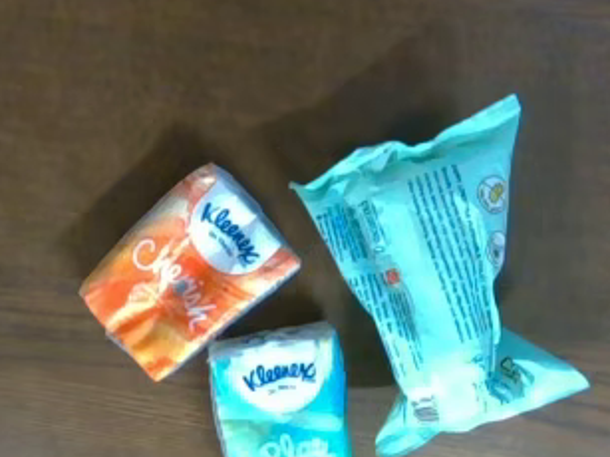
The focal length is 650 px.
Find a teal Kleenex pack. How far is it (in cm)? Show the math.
Position in the image: (277, 368)
Endpoints: (219, 434), (345, 415)
Size in pixels = sqrt((345 - 219)^2 + (434 - 415)^2) = 127 px
Actual size: about 5.0 cm
Depth = focal length * actual size / size in pixels = 650 * 5.0 / 127 = 25.6 cm
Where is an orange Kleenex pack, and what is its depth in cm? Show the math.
Position in the image: (201, 259)
Endpoints: (108, 331), (258, 211)
Size in pixels = sqrt((258 - 108)^2 + (331 - 211)^2) = 192 px
Actual size: about 7.6 cm
Depth = focal length * actual size / size in pixels = 650 * 7.6 / 192 = 25.7 cm
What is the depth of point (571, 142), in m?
0.255
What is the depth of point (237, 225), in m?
0.249
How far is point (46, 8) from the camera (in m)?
0.261
